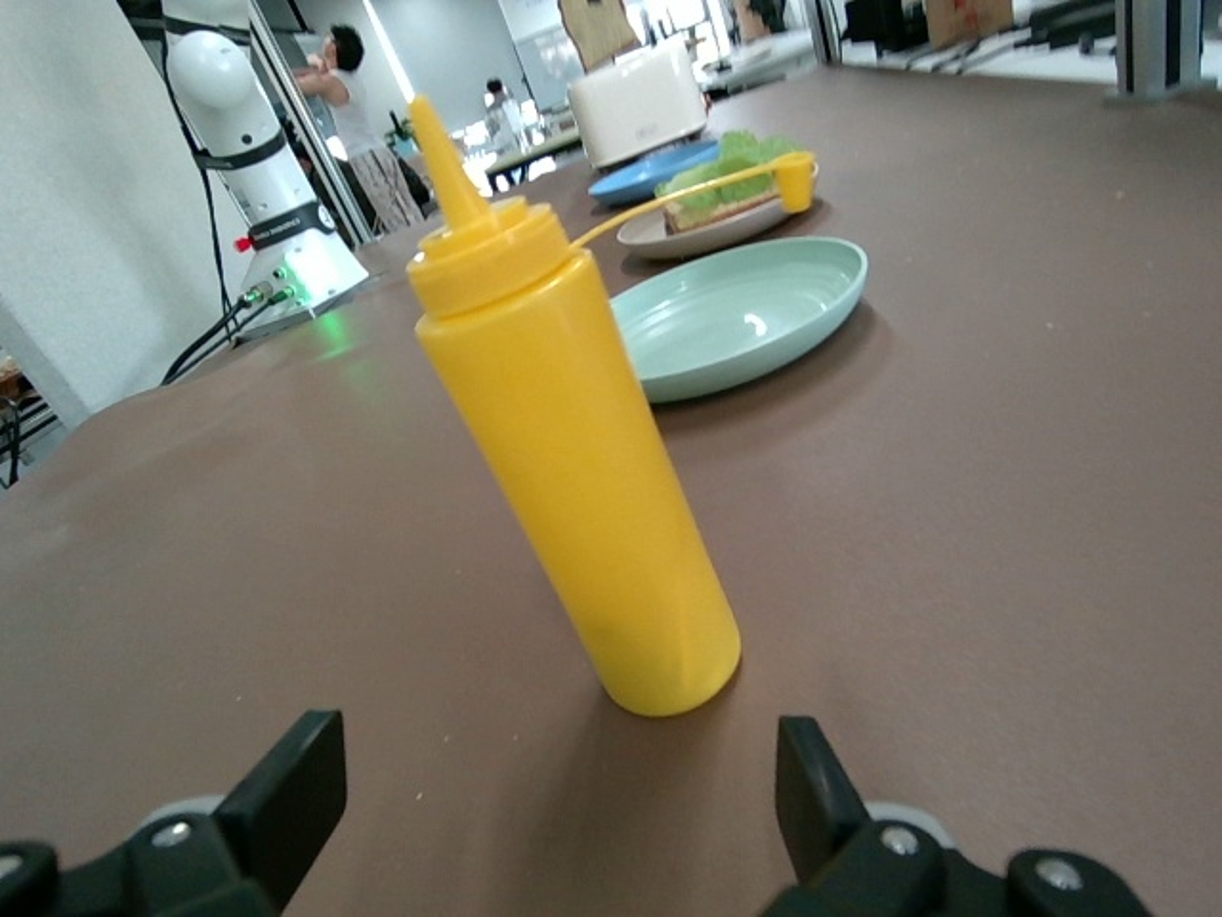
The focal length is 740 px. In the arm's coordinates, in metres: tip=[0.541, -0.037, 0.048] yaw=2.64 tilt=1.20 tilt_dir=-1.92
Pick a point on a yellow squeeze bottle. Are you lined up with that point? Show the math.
Yellow squeeze bottle: pixel (520, 335)
Spot straight below the gripper: (646, 860)
Error right in the picture ~ 0.018 m, ignoring height (the point only appears left of the landing spot because of the viewpoint)
Error up in the picture ~ 0.044 m
Picture right, in the arm's axes = (cos(yaw), sin(yaw)) = (cos(2.64), sin(2.64)) = (-0.877, 0.481)
Picture up, in the arm's axes = (-sin(yaw), cos(yaw)) = (-0.481, -0.877)
Move = error right * picture right + error up * picture up = 0.018 * (-0.877, 0.481) + 0.044 * (-0.481, -0.877) = (-0.037, -0.030) m
Goal = tip + move = (0.541, -0.037) + (-0.037, -0.030) = (0.504, -0.067) m
Length of the move = sqrt((-0.037)**2 + (-0.030)**2) = 0.048 m
Lined up (within 0.02 m)? 0.048 >= 0.02, so no
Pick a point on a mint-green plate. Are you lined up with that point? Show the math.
Mint-green plate: pixel (722, 319)
Spot straight below the gripper: (646, 860)
Error right in the picture ~ 0.071 m
Error up in the picture ~ 0.351 m
Picture right, in the arm's axes = (cos(yaw), sin(yaw)) = (cos(2.64), sin(2.64)) = (-0.877, 0.481)
Picture up, in the arm's axes = (-sin(yaw), cos(yaw)) = (-0.481, -0.877)
Move = error right * picture right + error up * picture up = 0.071 * (-0.877, 0.481) + 0.351 * (-0.481, -0.877) = (-0.231, -0.274) m
Goal = tip + move = (0.541, -0.037) + (-0.231, -0.274) = (0.310, -0.311) m
Length of the move = sqrt((-0.231)**2 + (-0.274)**2) = 0.358 m
Lined up (within 0.02 m)? 0.358 >= 0.02, so no
